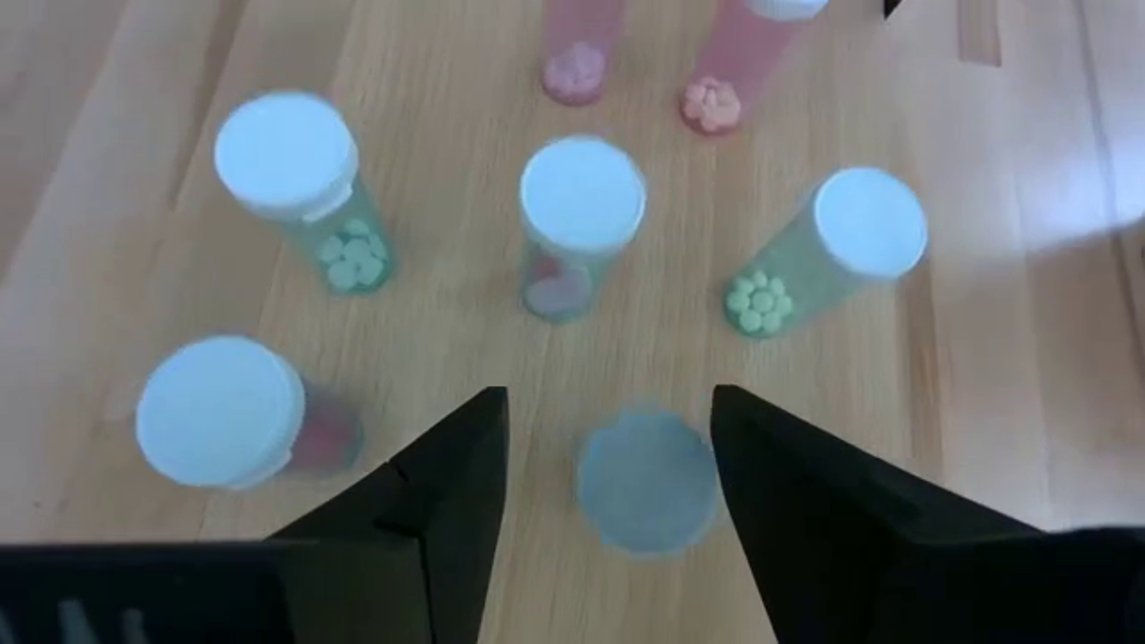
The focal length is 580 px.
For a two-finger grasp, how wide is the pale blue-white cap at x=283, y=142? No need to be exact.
1 in
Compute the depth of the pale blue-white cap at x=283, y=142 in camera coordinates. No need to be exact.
5 in
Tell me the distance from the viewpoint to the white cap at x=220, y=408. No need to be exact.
4 in
